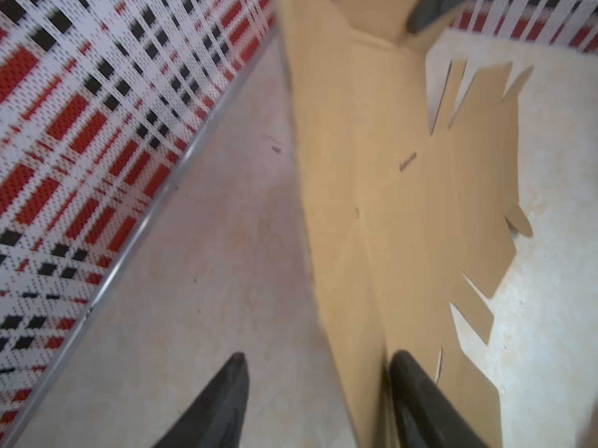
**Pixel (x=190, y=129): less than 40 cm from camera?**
No

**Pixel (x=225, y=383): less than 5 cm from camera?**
No

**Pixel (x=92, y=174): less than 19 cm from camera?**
No

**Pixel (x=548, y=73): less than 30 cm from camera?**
No

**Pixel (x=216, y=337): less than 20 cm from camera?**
No

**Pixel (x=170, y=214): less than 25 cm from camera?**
No

